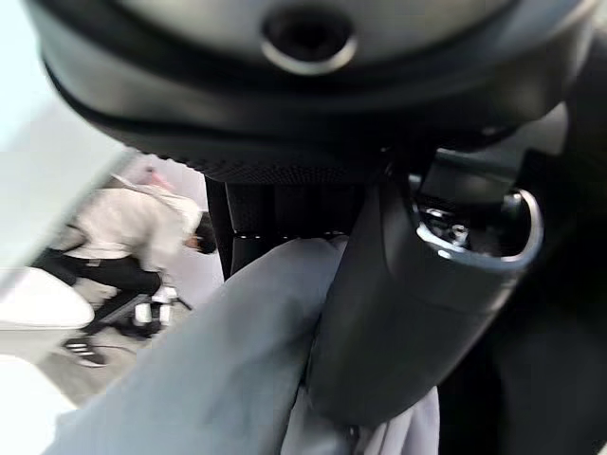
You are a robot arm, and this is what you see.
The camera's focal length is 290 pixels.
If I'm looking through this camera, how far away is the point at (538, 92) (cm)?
4.8 cm
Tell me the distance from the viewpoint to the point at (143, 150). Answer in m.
0.062 m
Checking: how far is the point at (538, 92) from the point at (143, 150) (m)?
0.076 m
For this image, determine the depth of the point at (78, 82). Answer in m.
0.048 m
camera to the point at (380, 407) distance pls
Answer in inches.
3.1 in
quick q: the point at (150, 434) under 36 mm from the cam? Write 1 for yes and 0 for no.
0
